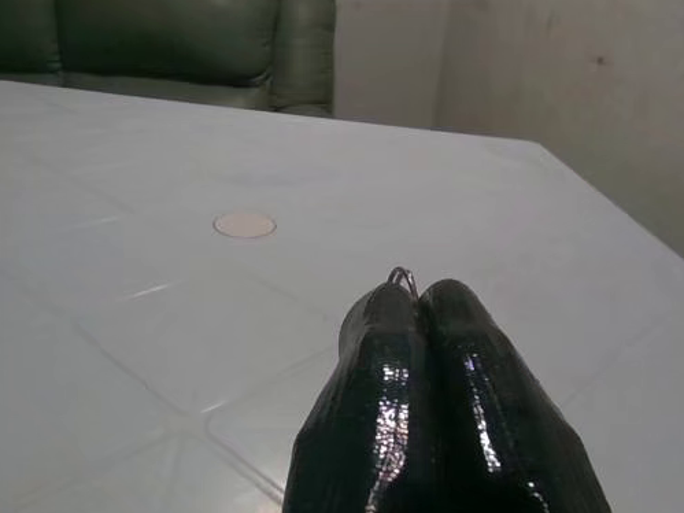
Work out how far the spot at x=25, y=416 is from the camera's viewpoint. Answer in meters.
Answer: 0.254 meters
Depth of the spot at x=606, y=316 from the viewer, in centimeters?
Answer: 38.5 centimeters
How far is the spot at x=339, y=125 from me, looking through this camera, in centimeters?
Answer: 87.0 centimeters
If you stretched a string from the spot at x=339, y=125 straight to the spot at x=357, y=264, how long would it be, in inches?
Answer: 19.7 inches
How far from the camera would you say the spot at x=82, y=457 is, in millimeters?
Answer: 236 millimeters
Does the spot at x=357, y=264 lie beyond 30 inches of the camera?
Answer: no
